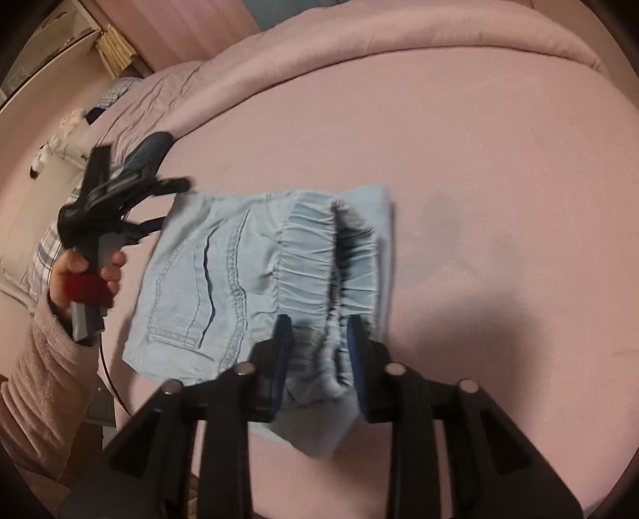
(1) how far away is the spot at pixel <338, 99> from the camera in this shot
[A] 14.5cm
[B] 30.6cm
Solution: B
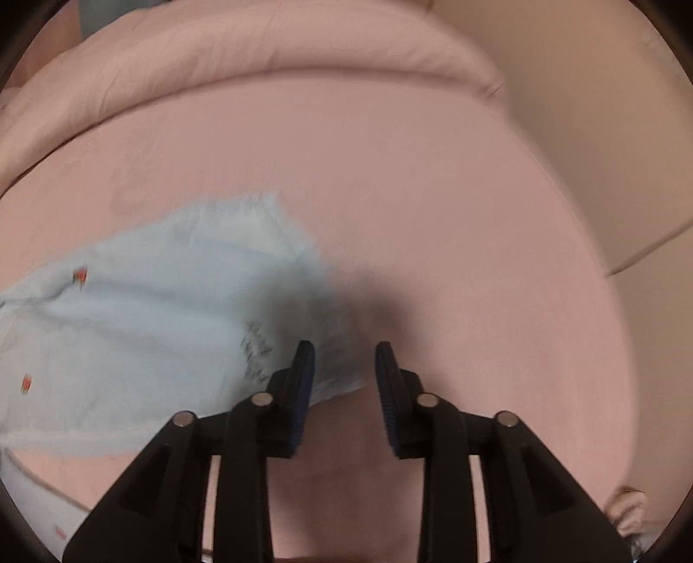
(2) how far away is the spot at pixel <248, 111> from the camera in this shot
[A] 13.1cm
[B] 22.7cm
[C] 7.5cm
Solution: B
